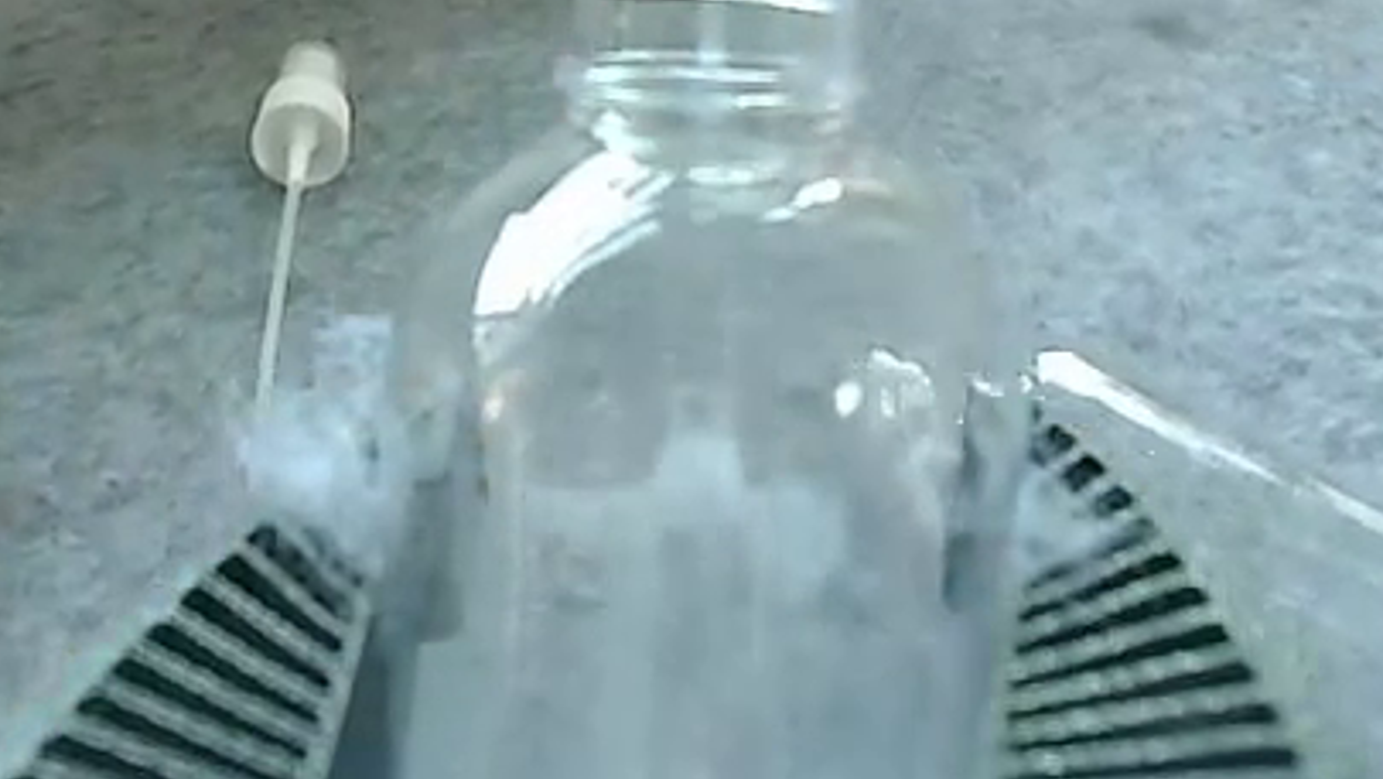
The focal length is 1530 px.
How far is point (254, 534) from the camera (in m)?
0.110
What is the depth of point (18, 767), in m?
0.090
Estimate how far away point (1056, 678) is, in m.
0.095
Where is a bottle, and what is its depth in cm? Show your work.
Location: (708, 425)
Endpoints: (393, 450), (1018, 468)
Size in pixels = √((1018 − 393)² + (468 − 450)²) = 625 px
Real size ≈ 4.4 cm
Depth = focal length × real size ÷ size in pixels = 1530 × 4.4 ÷ 625 = 10.8 cm
